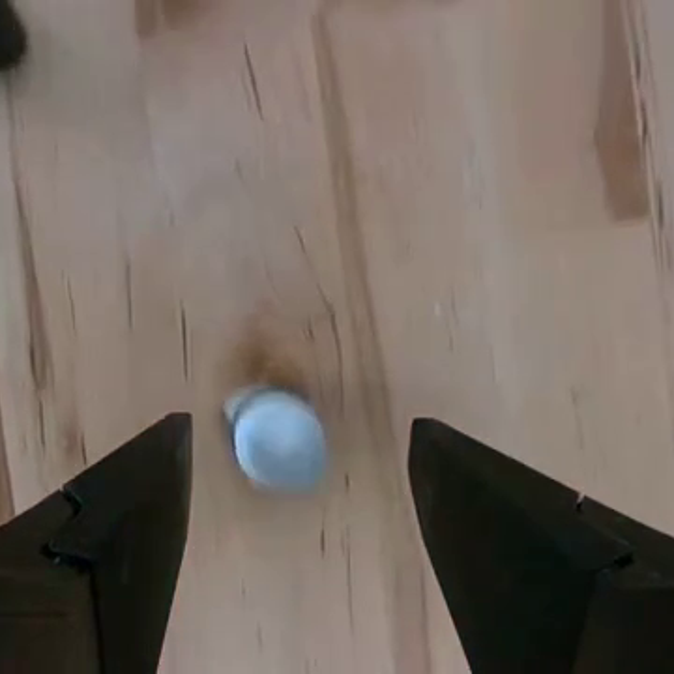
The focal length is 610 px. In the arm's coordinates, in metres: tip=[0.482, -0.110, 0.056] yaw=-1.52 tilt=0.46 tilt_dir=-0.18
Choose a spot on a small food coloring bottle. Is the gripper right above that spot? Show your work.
Small food coloring bottle: at (278, 440)
Where the gripper would land: (312, 447)
Error right in the picture ≈ -0.007 m
Error up in the picture ≈ 0.001 m
Picture right, in the arm's axes = (cos(yaw), sin(yaw)) = (cos(-1.52), sin(-1.52)) = (0.051, -0.999)
Picture up, in the arm's axes = (-sin(yaw), cos(yaw)) = (0.999, 0.051)
Move = error right * picture right + error up * picture up = -0.007 * (0.051, -0.999) + 0.001 * (0.999, 0.051) = (0.001, 0.007) m
Goal = tip + move = (0.482, -0.110) + (0.001, 0.007) = (0.483, -0.103) m
Distance to move = sqrt(0.001^2 + 0.007^2) = 0.007 m
Lined up (within 0.02 m)? 0.007 < 0.02, so yes
